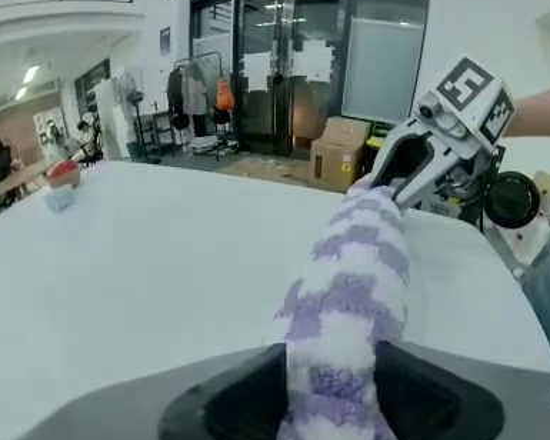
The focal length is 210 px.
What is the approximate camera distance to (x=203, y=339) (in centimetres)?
15.1

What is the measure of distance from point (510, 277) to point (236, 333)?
1.010 ft

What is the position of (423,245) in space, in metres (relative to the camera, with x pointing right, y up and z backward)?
(0.178, -0.028, -0.221)

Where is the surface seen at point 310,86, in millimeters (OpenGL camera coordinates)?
(650, 2950, -4443)

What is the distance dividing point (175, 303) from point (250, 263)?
7.8 centimetres

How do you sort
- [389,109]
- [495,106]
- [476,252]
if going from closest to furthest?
[495,106]
[476,252]
[389,109]

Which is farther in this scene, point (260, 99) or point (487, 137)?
point (260, 99)

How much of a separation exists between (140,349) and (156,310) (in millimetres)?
37

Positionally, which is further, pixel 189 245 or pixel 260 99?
pixel 260 99

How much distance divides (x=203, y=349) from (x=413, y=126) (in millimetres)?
334

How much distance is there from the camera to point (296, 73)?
4359mm

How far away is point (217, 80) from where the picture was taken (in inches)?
194.05

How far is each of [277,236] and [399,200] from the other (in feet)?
0.488

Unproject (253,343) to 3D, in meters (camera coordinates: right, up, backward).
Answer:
(-0.018, -0.086, -0.142)

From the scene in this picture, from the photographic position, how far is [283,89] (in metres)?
4.669

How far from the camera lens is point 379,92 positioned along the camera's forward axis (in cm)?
389.5

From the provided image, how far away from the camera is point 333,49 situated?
12.380 ft

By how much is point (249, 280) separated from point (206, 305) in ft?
0.139

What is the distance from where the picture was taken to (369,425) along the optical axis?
6.3cm

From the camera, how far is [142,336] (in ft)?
0.516

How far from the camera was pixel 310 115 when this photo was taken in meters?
4.812

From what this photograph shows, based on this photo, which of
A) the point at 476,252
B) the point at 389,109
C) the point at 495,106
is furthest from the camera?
the point at 389,109

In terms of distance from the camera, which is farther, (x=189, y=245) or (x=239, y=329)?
(x=189, y=245)
